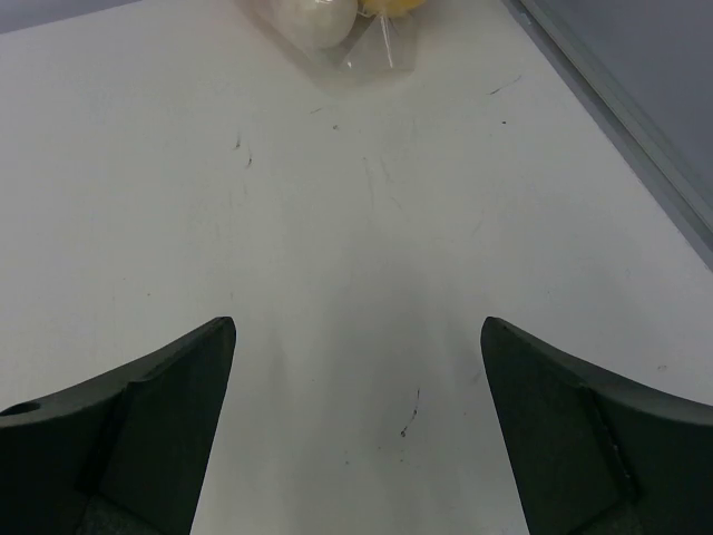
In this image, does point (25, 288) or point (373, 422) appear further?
point (25, 288)

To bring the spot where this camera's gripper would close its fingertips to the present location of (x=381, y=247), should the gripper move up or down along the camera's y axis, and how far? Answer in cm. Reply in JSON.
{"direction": "up", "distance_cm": 3.3}

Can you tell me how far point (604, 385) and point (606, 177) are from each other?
20.9 cm

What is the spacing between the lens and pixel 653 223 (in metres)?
0.239

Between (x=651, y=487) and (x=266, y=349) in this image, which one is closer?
(x=651, y=487)

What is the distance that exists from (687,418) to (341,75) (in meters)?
0.304

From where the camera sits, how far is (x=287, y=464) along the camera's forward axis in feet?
0.638

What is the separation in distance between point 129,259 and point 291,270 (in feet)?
0.317

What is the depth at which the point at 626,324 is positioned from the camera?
214 mm

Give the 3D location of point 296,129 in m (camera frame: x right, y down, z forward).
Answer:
(-0.043, -0.095, 0.291)

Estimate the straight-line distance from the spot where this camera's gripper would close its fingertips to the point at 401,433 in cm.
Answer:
7.5

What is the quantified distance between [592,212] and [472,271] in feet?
0.261

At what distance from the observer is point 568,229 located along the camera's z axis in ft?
0.791

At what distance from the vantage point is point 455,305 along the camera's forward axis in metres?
0.224

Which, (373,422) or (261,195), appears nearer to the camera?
(373,422)

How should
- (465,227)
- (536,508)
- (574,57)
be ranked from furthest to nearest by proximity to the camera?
(574,57)
(465,227)
(536,508)

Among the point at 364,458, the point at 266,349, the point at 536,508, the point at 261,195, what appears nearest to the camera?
the point at 536,508

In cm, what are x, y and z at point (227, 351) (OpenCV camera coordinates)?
(-4.4, 2.6, 14.4)

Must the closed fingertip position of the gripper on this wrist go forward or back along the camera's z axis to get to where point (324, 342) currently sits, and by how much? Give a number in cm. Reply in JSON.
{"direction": "forward", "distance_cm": 7.1}

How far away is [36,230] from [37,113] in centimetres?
11.1

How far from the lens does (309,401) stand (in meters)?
0.207

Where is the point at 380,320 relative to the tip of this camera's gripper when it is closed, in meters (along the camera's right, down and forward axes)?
(0.012, 0.005, 0.074)

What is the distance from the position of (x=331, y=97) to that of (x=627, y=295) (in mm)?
222

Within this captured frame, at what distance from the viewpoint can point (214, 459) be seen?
197 millimetres

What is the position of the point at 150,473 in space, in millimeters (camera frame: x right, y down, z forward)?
(-45, 43, 92)

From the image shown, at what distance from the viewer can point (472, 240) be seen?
24.2 cm

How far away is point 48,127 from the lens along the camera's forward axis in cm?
30.9
